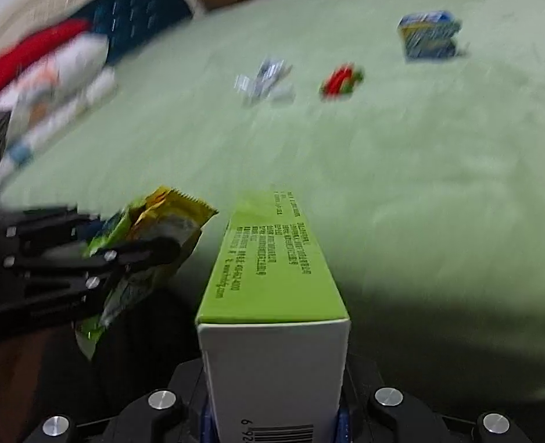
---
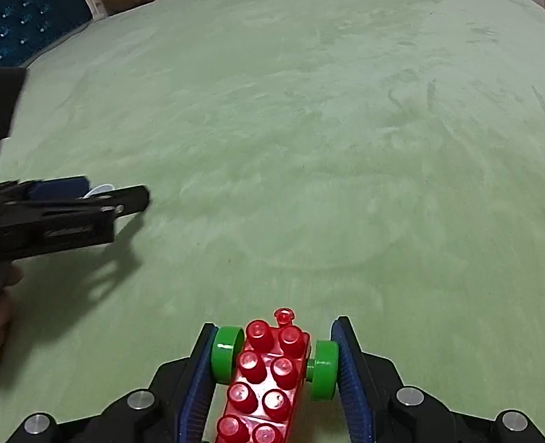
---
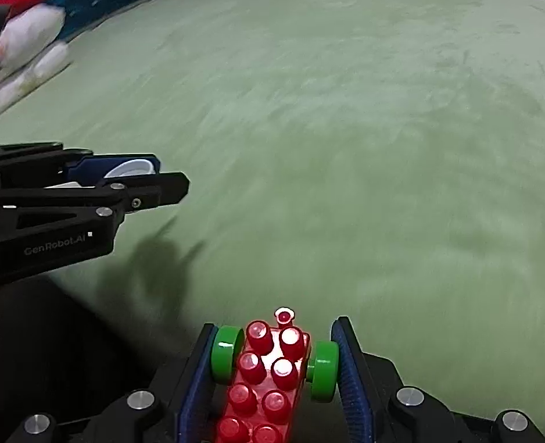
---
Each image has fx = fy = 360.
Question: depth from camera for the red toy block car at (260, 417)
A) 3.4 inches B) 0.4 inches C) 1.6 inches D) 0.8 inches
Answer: A

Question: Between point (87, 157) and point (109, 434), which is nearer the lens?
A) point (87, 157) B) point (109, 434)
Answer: B

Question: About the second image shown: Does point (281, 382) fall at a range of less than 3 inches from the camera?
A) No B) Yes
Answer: A

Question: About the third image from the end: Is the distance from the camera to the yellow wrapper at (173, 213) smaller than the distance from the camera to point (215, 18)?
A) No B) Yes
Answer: B

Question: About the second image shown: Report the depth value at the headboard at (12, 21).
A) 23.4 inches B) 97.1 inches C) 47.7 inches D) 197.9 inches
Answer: C

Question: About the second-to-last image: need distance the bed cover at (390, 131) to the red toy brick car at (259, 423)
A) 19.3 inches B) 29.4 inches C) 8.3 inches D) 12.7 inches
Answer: C

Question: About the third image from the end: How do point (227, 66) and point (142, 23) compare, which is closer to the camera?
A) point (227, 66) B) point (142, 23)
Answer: A

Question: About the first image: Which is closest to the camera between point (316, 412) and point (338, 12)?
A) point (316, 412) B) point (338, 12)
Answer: A

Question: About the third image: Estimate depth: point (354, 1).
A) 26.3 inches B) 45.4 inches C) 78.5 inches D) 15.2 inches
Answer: A

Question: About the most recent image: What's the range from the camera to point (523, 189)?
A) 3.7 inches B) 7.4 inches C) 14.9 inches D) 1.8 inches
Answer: B

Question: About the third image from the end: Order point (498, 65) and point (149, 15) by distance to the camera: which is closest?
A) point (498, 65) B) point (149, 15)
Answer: A

